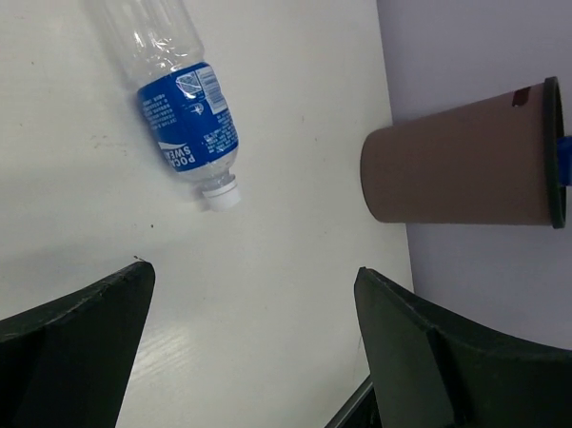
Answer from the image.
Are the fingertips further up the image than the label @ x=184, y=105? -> no
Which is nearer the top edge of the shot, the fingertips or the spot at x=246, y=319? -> the fingertips
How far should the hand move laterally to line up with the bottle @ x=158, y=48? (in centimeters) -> left by 7.3 cm
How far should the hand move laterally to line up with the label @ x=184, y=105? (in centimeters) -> left by 5.6 cm
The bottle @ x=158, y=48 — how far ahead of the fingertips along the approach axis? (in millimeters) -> roughly 185 mm
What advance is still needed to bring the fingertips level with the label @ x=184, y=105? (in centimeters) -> roughly 16.0 cm
